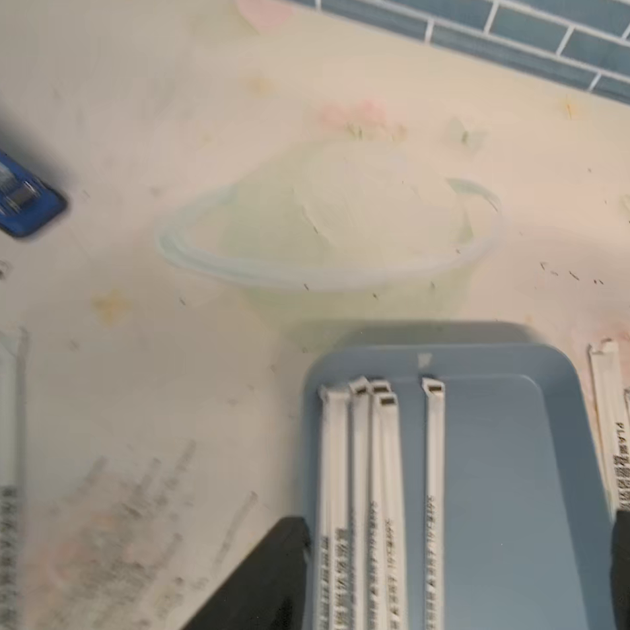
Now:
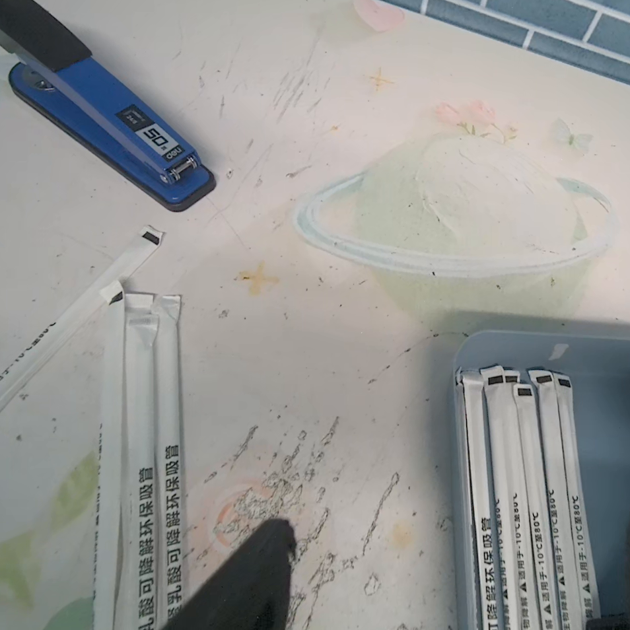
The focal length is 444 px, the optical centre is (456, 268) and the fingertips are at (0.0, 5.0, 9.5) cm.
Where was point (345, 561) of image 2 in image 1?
[194, 584]
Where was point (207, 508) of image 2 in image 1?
[47, 545]
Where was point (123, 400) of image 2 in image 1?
out of view
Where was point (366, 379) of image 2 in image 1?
[226, 400]
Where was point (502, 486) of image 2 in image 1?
[359, 496]
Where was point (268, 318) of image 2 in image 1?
[122, 346]
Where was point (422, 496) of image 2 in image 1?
[281, 512]
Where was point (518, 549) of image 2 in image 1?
[370, 555]
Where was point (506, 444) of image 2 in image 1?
[366, 455]
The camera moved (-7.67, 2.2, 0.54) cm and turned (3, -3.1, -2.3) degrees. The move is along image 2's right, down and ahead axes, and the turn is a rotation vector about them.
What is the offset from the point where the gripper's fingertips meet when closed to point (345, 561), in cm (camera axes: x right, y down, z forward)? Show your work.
In image 1: (194, 584)
Lens distortion: small
Corrected for the turn = (194, 584) rotated by (-3, 3.1, 2.3) degrees = (203, 599)
Disparity in x = 203 − 345 = -142 px
Pixels from centre = 203 − 456 = -253 px
Depth = (focal length × move right − pixels from centre × move ahead) ÷ disparity = (444 × (-7.67) − (-253) × 0.54) ÷ (-142) = (-3405.48 − (-136.62)) ÷ (-142) = -3268.86 ÷ (-142) = 23.0 cm
Right of the camera ≈ -5.8 cm
Down from the camera ≈ 14.1 cm
Offset = (right, down, depth) − fingertips = (-5.8, 14.1, 23.0) − (0.0, 5.0, 9.5) = (-5.8, 9.1, 13.5) cm
Would the fingertips close on that exact spot? no
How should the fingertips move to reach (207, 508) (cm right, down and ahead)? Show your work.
In image 1: (47, 545)
Lens distortion: small
Corrected for the turn = (47, 545) rotated by (-3, 3.1, 2.3) degrees = (66, 548)
Disparity in x = 66 − 207 = -141 px
Pixels from centre = 66 − 456 = -390 px
Depth = (focal length × move right − pixels from centre × move ahead) ÷ disparity = (444 × (-7.67) − (-390) × 0.54) ÷ (-141) = (-3405.48 − (-210.6)) ÷ (-141) = -3194.88 ÷ (-141) = 22.7 cm
Right of the camera ≈ -12.7 cm
Down from the camera ≈ 11.4 cm
Offset = (right, down, depth) − fingertips = (-12.7, 11.4, 22.7) − (0.0, 5.0, 9.5) = (-12.7, 6.4, 13.2) cm
Would the fingertips close on that exact spot? no
